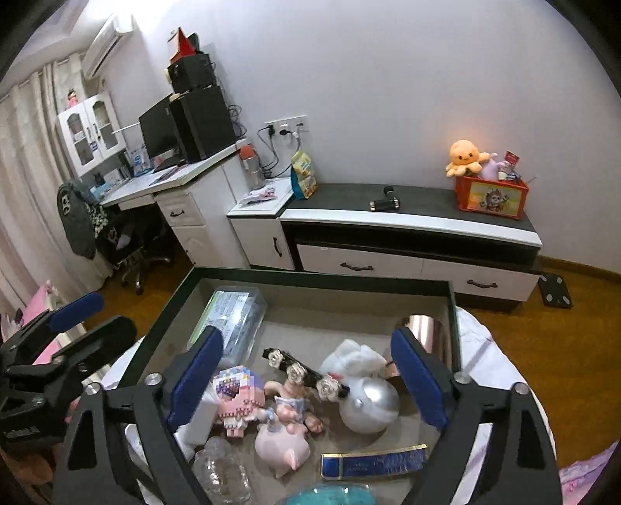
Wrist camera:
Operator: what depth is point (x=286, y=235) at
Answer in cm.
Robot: 113.2 cm
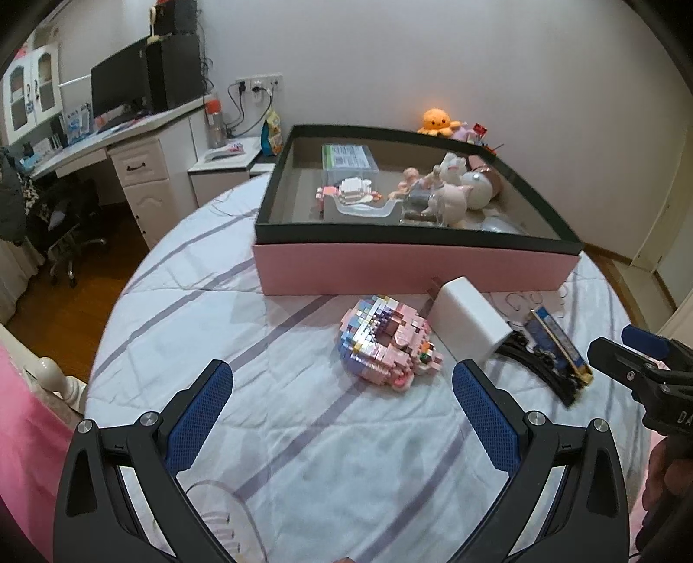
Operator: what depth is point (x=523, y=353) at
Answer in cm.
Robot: 15.3 cm
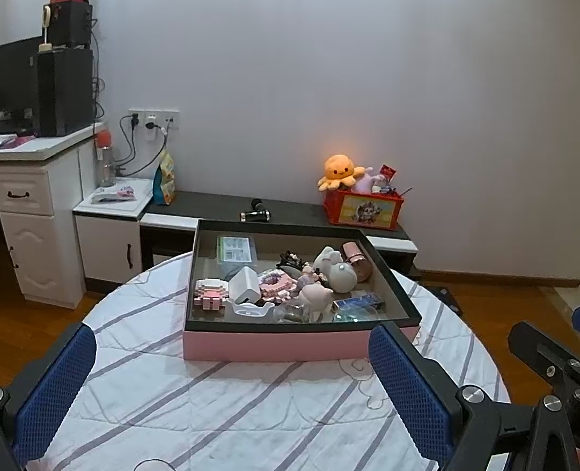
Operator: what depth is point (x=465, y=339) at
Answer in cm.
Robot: 43.1 cm
